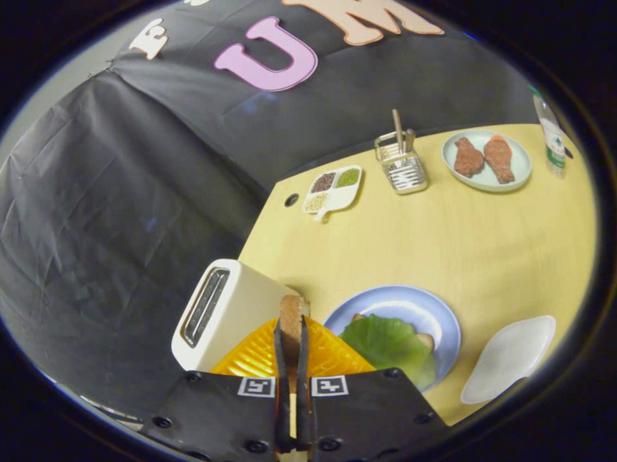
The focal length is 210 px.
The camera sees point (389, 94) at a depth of 0.416 m.
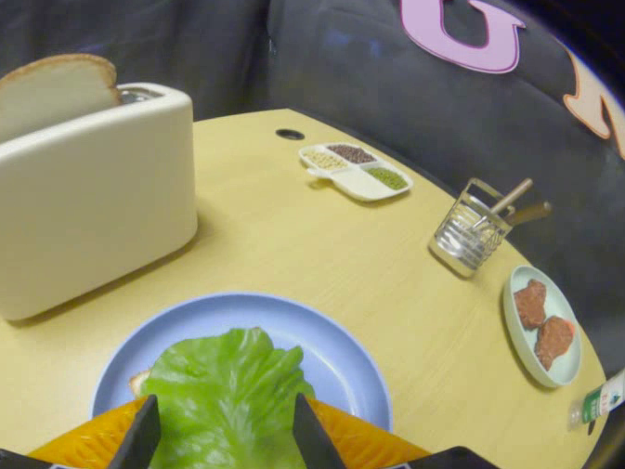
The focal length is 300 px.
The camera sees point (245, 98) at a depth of 0.745 m.
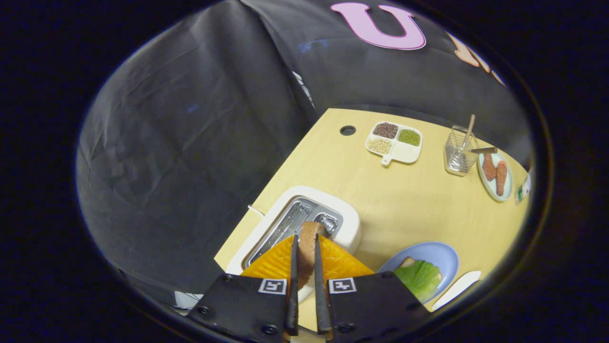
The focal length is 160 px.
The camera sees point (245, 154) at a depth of 0.592 m.
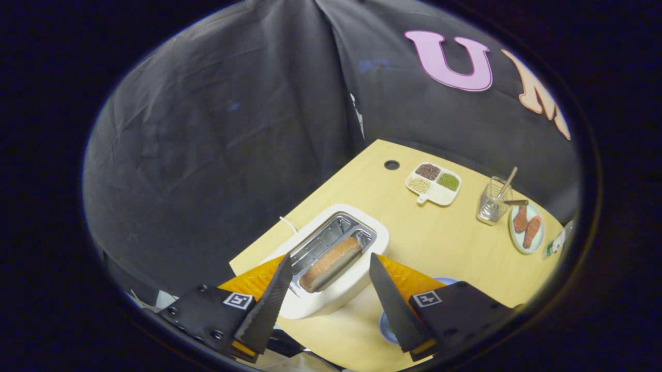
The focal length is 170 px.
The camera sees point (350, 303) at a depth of 0.276 m.
